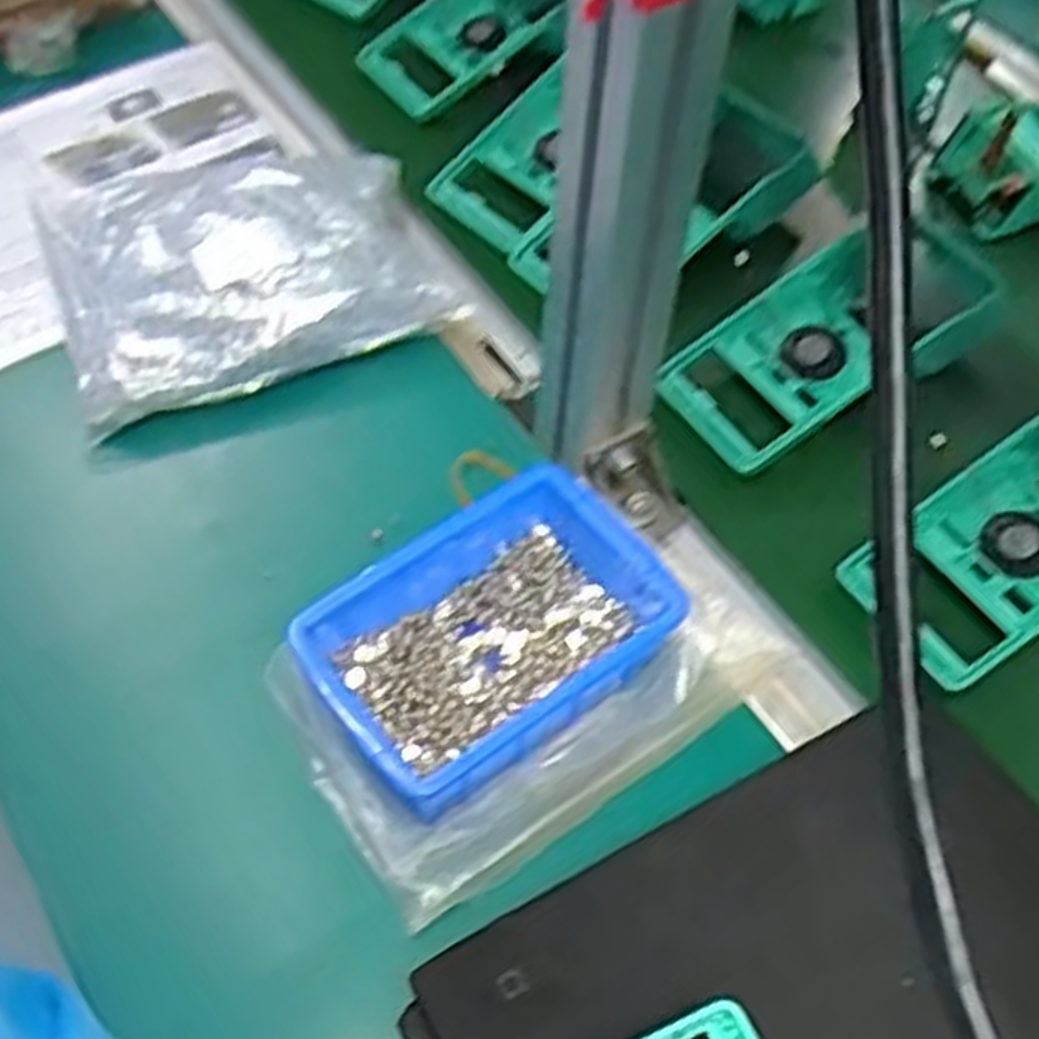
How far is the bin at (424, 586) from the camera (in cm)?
50.3
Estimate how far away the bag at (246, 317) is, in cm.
64.2
